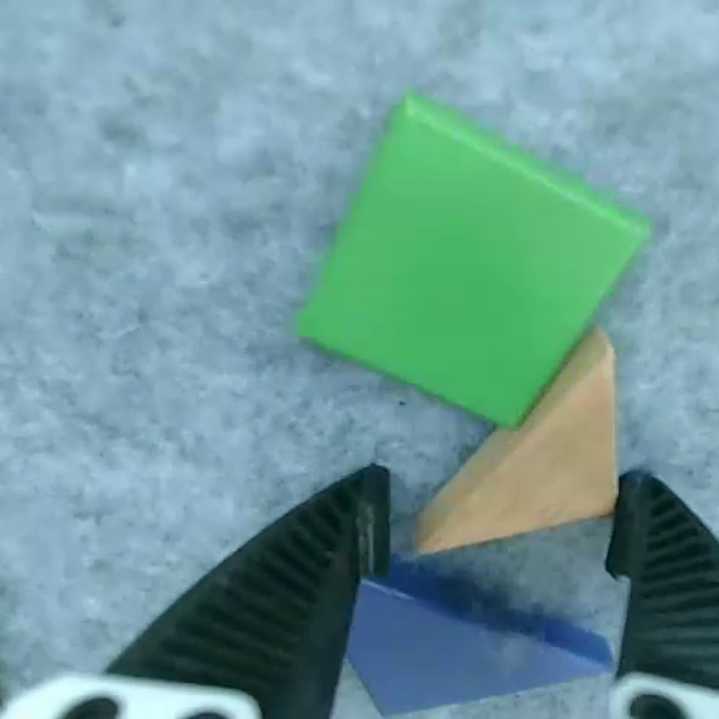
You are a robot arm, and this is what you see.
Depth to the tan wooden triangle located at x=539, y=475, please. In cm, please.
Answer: 10.5
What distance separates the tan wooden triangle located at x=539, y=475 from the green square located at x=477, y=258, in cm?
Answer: 3.7
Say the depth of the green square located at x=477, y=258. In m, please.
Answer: 0.088
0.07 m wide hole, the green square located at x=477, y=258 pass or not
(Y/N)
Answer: Y
